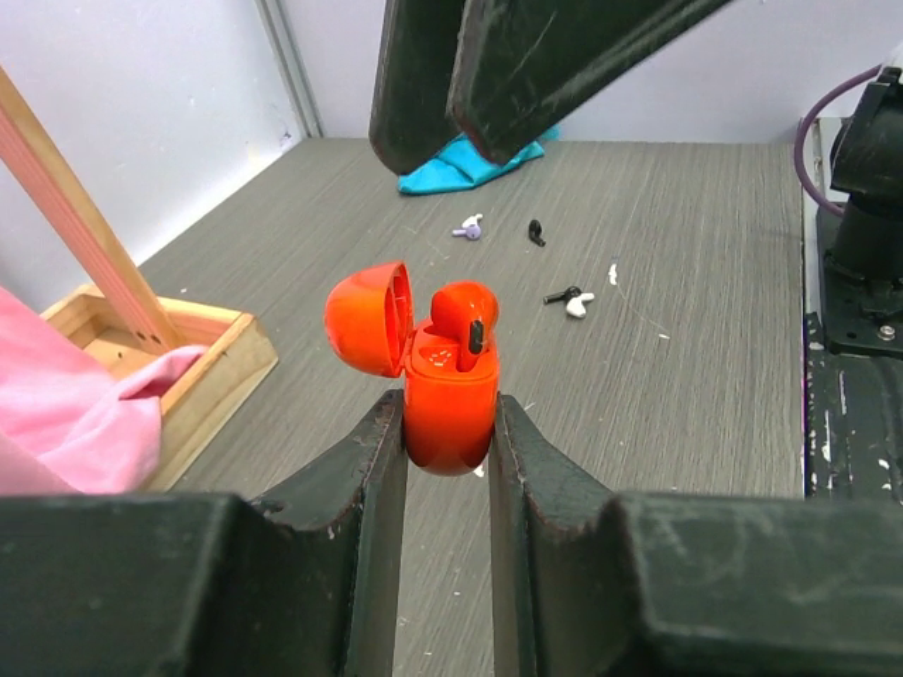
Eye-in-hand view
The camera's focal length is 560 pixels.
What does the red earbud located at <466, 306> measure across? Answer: around 1.3cm
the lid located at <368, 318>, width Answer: around 2.0cm
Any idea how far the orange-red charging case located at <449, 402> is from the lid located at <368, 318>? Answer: around 2.4cm
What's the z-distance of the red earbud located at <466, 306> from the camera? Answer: around 12.0cm
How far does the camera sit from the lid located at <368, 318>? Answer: around 11.4cm
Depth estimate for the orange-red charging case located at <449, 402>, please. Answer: around 11.3cm
